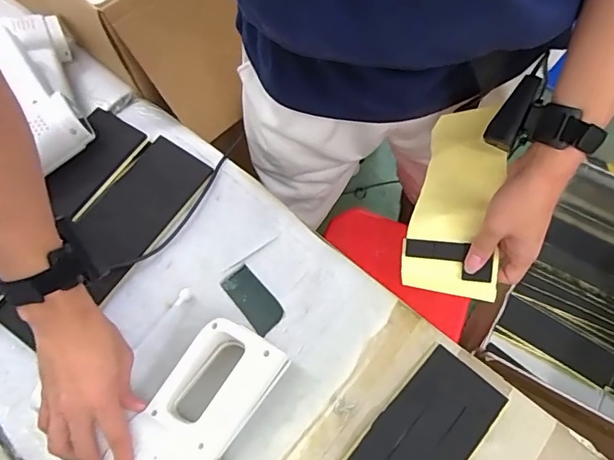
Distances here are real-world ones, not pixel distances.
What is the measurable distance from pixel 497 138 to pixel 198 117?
43.8 cm

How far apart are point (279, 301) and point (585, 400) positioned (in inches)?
41.27

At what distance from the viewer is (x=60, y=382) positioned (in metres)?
0.41

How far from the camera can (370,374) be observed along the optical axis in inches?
21.50

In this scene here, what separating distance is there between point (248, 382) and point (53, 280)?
0.20 metres

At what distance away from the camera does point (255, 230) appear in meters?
0.62

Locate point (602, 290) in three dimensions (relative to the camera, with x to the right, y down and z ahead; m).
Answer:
(0.803, 0.165, 1.303)

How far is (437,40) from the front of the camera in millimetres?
362

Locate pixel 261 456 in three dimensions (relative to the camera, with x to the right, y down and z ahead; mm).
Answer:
(-49, 240, 517)

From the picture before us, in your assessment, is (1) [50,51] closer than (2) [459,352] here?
No

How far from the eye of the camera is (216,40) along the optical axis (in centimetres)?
71.5

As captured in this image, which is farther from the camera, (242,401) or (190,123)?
(190,123)

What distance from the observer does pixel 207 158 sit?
72.3 centimetres

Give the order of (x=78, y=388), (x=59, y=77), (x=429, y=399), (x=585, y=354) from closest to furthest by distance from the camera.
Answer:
(x=78, y=388) → (x=59, y=77) → (x=429, y=399) → (x=585, y=354)

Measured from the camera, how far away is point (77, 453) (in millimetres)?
440

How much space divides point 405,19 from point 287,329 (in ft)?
1.19

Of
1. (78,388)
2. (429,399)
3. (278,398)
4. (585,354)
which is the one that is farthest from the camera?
(585,354)

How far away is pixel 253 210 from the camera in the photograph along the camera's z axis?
0.63 m

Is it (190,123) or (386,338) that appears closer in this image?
(386,338)

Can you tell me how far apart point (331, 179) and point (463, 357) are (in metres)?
0.35

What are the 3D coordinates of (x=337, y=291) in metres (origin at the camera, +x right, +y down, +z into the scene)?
(0.037, 0.074, 0.586)

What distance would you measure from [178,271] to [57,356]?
0.657 ft

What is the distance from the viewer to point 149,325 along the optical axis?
576 mm
